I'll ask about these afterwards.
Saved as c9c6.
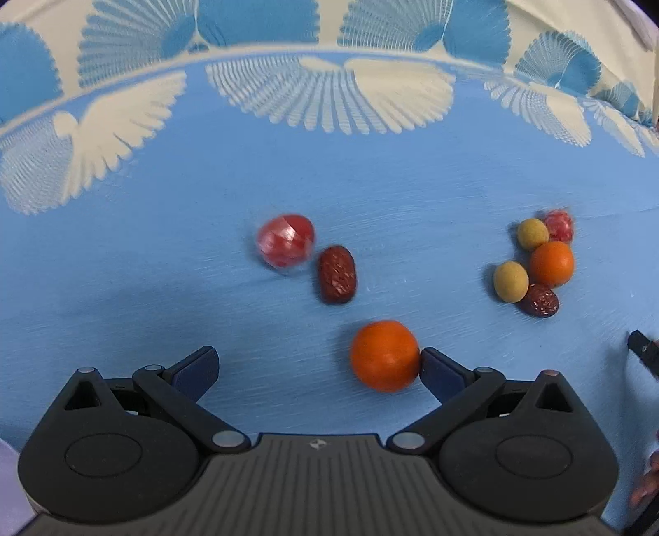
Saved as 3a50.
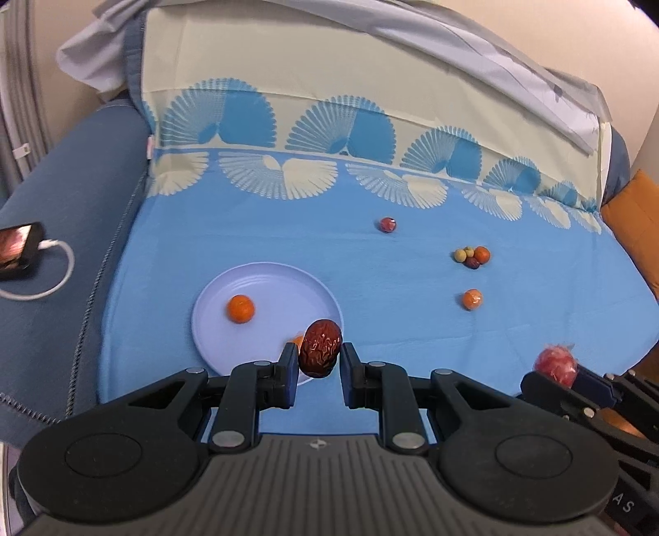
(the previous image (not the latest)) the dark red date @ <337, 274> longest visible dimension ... 3.3 cm
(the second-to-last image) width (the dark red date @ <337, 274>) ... 2.1 cm
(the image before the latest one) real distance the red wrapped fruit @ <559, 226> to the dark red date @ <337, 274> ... 18.6 cm
